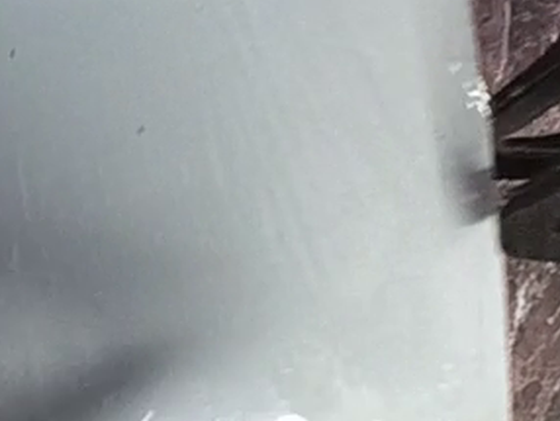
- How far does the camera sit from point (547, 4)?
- 31 centimetres
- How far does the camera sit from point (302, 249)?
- 14 centimetres
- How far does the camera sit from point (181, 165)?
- 12 centimetres
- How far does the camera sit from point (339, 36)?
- 14 centimetres
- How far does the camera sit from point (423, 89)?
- 16 centimetres
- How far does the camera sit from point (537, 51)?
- 30 centimetres
